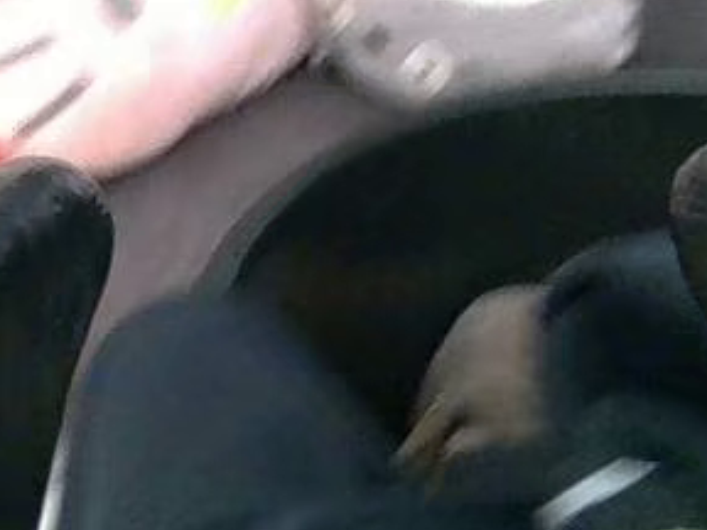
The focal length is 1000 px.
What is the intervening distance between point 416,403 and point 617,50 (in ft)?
1.72

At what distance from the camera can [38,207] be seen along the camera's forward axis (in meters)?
0.08

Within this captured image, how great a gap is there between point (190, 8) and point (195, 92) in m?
0.07

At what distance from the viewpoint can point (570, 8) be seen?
82.5 centimetres

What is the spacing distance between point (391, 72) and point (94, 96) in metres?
0.27

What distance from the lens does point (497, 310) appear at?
1.293 ft

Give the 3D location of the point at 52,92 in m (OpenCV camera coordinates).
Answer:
(-0.238, -0.137, 0.765)

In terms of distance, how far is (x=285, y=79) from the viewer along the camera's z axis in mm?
946

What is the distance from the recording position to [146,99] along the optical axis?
802 millimetres

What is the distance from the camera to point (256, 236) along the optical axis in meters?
0.30

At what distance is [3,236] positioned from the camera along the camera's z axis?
7.6cm

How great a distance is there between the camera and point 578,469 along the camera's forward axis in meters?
0.15

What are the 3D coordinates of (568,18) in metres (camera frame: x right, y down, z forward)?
(0.174, -0.203, 0.827)

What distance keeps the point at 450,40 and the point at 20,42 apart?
0.36 m

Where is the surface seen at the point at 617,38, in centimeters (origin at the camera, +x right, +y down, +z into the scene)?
(21.5, -18.8, 83.3)

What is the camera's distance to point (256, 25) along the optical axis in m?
0.87
